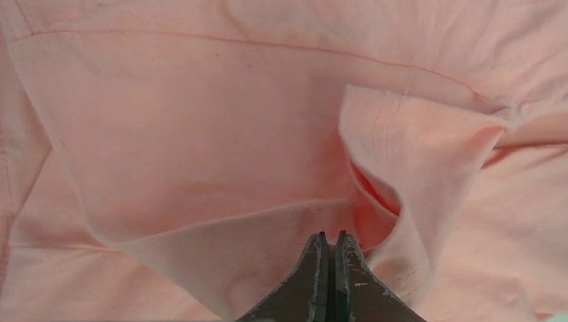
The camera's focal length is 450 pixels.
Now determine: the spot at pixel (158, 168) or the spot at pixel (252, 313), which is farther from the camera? spot at pixel (158, 168)
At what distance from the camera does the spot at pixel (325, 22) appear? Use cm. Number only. 21.6
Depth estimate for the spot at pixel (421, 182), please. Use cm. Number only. 23.0
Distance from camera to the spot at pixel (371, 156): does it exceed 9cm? yes
